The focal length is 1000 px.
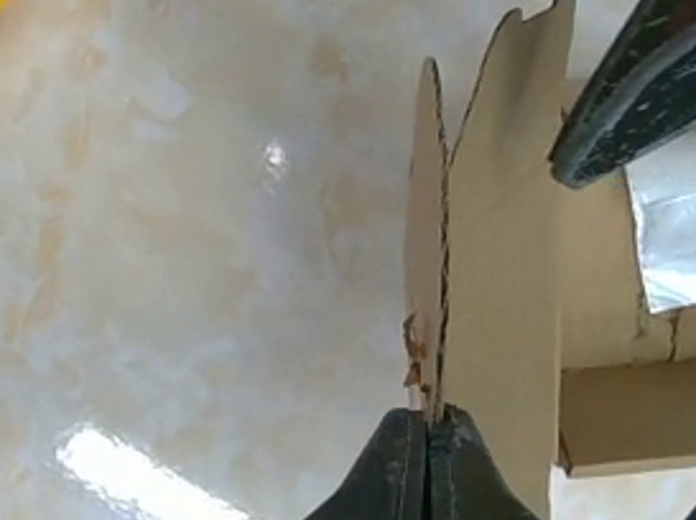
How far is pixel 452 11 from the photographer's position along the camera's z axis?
335 mm

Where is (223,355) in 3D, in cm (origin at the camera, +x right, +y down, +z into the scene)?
(-4.4, 3.4, 35.6)

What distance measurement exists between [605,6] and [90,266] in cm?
19.6

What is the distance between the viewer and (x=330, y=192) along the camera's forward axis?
1.134ft

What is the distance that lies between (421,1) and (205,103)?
0.261 ft

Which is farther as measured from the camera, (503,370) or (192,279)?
(192,279)

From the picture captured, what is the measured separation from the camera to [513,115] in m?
0.176

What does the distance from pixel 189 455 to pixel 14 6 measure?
0.535 feet

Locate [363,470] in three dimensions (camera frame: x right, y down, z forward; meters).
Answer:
(0.002, 0.025, 0.116)

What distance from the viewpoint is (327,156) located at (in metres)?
0.343

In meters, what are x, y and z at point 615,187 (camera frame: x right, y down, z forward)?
(0.090, -0.024, 0.331)

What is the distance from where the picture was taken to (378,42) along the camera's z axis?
336 mm

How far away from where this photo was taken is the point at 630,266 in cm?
34.1

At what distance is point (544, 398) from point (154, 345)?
0.184 m

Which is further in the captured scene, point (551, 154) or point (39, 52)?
point (39, 52)

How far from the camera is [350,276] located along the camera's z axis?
1.152ft

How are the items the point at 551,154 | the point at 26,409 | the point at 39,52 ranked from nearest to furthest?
the point at 551,154 < the point at 39,52 < the point at 26,409

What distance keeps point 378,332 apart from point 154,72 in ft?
0.382

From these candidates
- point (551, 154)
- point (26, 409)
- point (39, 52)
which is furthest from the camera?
point (26, 409)

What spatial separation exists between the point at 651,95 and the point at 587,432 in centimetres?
17.3

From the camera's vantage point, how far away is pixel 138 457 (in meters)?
0.363

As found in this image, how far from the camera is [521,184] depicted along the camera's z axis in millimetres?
182
